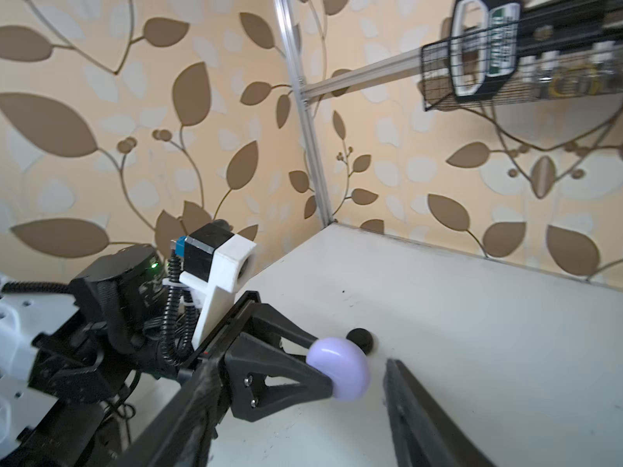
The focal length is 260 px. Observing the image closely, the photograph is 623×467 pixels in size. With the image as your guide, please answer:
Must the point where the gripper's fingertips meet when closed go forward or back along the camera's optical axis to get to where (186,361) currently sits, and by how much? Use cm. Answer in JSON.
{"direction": "forward", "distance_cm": 11.2}

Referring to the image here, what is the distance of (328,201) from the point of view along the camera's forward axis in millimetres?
970

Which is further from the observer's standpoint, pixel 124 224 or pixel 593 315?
pixel 124 224

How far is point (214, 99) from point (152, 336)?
24.29 inches

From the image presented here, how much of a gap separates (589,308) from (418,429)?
0.574 meters

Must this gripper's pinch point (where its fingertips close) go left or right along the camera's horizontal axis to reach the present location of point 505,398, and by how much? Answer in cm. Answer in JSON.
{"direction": "right", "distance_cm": 26.0}

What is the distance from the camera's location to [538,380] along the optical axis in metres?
0.373

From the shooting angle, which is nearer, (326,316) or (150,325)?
(150,325)

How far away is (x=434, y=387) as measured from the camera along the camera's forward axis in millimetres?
393

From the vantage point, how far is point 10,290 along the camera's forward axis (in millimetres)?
243

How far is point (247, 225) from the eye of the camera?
806 millimetres

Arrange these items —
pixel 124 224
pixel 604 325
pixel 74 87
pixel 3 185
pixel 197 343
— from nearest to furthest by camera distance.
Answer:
pixel 197 343, pixel 604 325, pixel 3 185, pixel 74 87, pixel 124 224

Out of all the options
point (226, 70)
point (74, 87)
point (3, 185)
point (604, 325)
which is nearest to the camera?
point (604, 325)

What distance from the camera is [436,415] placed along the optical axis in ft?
0.228

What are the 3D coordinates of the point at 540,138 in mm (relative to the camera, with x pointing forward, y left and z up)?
(475, -402, 158)

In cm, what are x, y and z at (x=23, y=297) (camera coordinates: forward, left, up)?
(24.5, 28.1, -5.9)

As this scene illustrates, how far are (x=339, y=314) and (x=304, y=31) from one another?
73.0cm

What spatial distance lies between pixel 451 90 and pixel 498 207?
0.939 feet

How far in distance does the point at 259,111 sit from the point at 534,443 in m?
0.827

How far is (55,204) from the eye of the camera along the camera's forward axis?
1.664 ft

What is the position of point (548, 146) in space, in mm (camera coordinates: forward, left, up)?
(472, -412, 143)

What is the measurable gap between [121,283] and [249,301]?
11.1 centimetres

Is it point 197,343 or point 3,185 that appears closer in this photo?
point 197,343

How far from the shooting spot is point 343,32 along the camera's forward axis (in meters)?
0.655

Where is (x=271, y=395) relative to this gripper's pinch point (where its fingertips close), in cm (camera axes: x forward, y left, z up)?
(11.6, 2.7, -7.4)

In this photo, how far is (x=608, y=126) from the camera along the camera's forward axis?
413mm

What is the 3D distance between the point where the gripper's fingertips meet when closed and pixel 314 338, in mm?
129
